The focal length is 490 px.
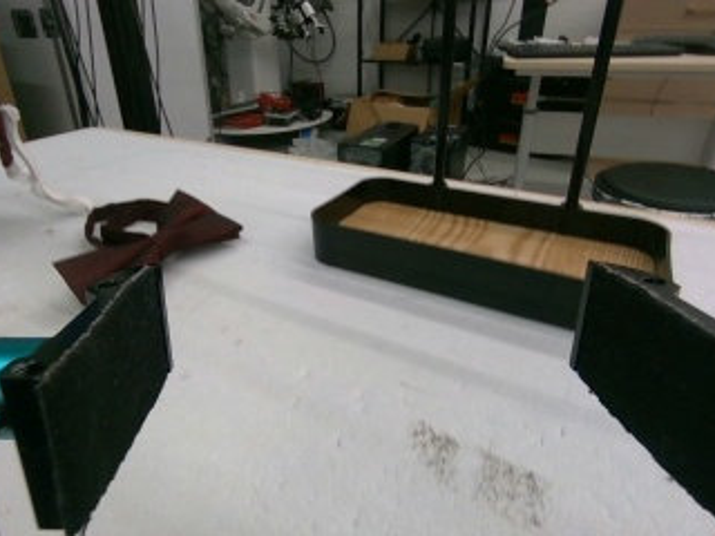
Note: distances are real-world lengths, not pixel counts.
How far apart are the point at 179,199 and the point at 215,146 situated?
26.4cm

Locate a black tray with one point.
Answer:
[488, 253]

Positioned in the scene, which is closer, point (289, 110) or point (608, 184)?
point (608, 184)

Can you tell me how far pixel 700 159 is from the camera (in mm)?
1706

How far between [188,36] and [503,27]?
180.6 centimetres

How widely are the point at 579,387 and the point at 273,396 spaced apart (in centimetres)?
13.3

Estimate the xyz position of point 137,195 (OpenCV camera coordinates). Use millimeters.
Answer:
(-202, -67, 431)

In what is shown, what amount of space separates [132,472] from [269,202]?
272mm

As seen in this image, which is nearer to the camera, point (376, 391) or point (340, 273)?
point (376, 391)

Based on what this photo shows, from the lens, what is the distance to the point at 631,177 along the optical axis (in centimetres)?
115.9

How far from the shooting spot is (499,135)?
2.857 meters

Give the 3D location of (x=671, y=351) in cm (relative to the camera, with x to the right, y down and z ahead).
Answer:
(4.8, 1.3, 7.9)

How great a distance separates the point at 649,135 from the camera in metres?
1.725

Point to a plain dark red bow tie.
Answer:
(148, 240)

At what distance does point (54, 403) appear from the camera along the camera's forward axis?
5.5 centimetres

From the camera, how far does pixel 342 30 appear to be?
331.9 cm

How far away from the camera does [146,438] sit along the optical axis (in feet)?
0.615

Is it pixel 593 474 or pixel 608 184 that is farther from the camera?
pixel 608 184

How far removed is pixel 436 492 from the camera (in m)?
0.172
